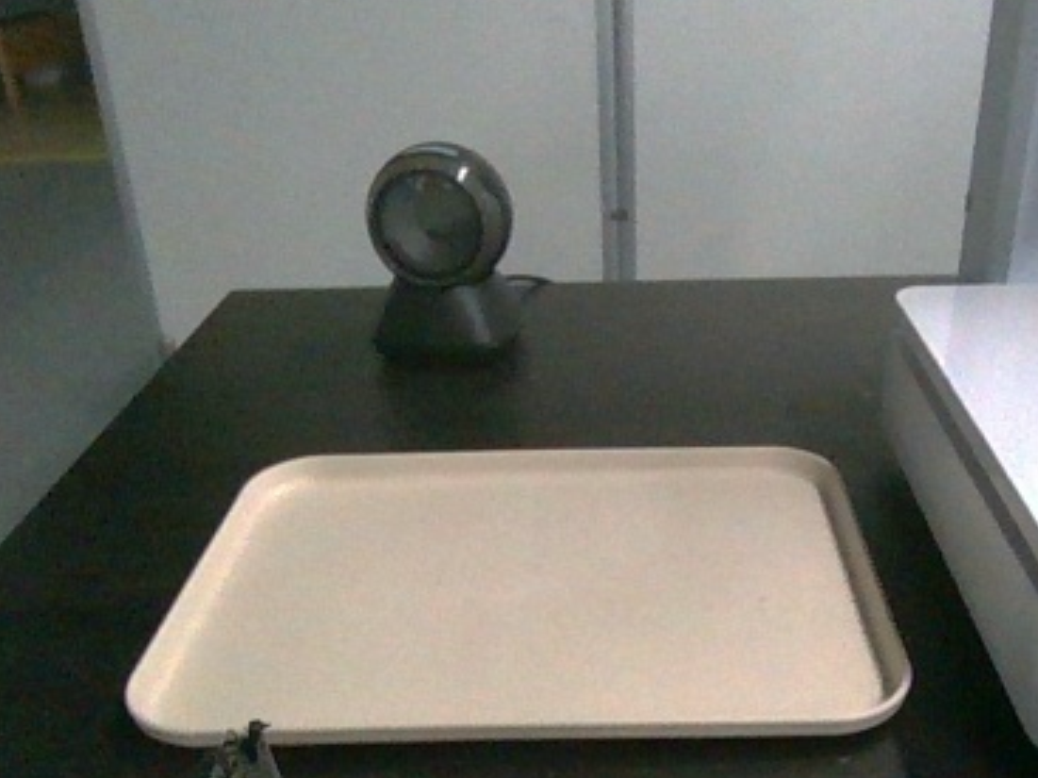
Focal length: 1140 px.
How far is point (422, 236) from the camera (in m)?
0.723
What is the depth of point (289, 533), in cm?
56.0
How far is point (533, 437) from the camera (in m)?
0.651
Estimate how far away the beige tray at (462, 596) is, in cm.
49.2
